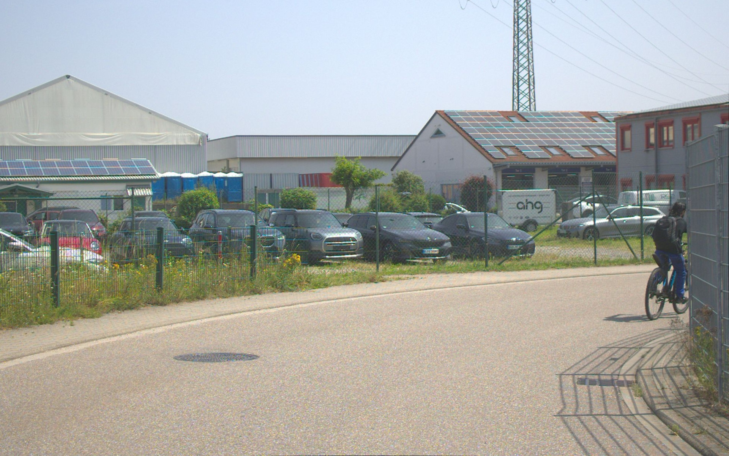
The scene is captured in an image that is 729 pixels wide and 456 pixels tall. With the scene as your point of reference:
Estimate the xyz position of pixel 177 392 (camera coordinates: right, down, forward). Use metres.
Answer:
(-1.52, 1.39, 10.73)

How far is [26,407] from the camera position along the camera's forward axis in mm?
9909

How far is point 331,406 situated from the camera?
1009cm

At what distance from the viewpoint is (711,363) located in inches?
392

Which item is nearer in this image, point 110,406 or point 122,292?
point 110,406

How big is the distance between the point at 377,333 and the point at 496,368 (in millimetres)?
3372

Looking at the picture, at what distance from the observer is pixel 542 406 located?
10158mm

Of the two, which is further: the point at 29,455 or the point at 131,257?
the point at 131,257

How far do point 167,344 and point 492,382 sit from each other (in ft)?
14.1

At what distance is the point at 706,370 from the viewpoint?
11970 mm

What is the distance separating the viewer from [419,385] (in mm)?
11424

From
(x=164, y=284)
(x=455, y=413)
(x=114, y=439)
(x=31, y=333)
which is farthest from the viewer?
(x=164, y=284)

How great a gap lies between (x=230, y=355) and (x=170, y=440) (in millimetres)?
4909

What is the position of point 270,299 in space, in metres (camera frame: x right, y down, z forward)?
(-1.40, 1.15, 19.75)

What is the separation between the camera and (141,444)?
27.8 ft

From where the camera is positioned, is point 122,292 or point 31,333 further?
point 122,292

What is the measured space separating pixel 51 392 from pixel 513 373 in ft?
14.1

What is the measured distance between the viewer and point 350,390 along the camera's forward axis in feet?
35.9

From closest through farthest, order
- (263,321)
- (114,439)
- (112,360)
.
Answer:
1. (114,439)
2. (112,360)
3. (263,321)

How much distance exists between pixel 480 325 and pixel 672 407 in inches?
272

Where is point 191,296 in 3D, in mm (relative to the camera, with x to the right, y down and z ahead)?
(-2522, 1075, 19198)

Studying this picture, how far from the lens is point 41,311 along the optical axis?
15.9 meters

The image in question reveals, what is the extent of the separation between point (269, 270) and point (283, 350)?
776 centimetres
